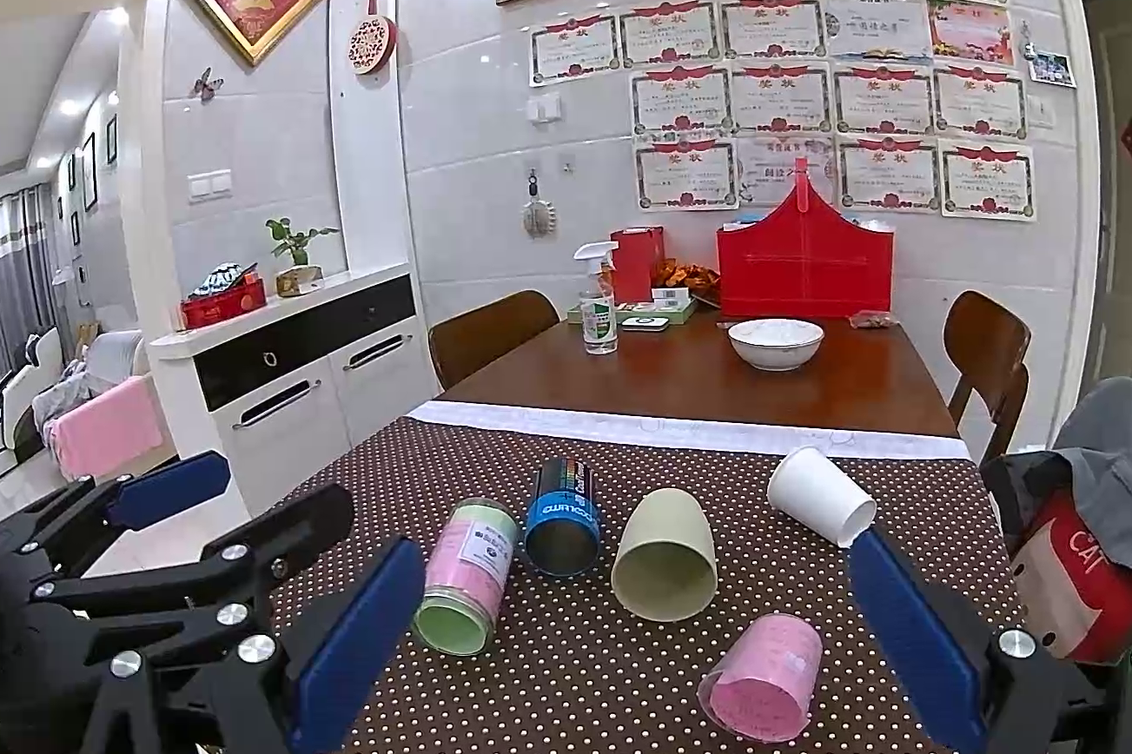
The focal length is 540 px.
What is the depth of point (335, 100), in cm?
153.7
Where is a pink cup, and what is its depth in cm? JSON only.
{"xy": [756, 692], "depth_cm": 26.9}
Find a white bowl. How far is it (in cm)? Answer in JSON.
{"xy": [771, 344], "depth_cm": 84.2}
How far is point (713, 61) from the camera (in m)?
1.213
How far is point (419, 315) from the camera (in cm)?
175.3
